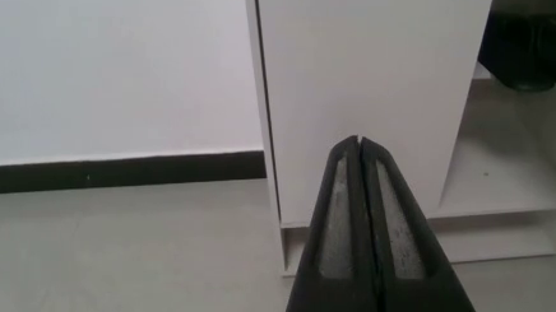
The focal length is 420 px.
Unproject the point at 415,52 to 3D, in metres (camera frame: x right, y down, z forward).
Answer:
(0.142, -0.107, 0.423)

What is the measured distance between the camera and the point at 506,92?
2.628 feet

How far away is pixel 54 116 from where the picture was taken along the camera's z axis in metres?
0.791

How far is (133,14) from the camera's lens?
0.671 metres

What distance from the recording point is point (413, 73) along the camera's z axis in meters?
0.438

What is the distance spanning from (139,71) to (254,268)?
38.3cm

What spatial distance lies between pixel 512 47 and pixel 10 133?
849 millimetres

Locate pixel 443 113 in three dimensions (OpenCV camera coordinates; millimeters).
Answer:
(194, -50, 474)

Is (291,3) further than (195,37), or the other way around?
(195,37)

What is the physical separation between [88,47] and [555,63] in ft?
2.254

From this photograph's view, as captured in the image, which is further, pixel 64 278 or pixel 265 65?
pixel 64 278

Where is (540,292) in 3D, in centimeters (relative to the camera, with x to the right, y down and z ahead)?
(42.8, 22.4, 63.0)

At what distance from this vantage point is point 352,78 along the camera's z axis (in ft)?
1.441

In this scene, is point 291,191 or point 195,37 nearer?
point 291,191

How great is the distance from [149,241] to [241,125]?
26.8 cm

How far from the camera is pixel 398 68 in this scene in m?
0.434

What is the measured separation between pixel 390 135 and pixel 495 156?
303 millimetres

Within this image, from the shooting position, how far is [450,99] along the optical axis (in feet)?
1.514

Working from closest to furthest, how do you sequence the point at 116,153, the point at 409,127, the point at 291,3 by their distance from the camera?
the point at 291,3 < the point at 409,127 < the point at 116,153

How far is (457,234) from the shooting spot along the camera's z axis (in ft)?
2.281

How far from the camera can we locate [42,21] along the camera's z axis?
0.679 metres

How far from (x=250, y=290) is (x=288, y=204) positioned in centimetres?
21.1

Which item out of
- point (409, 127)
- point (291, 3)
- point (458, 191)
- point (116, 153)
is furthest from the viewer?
point (116, 153)
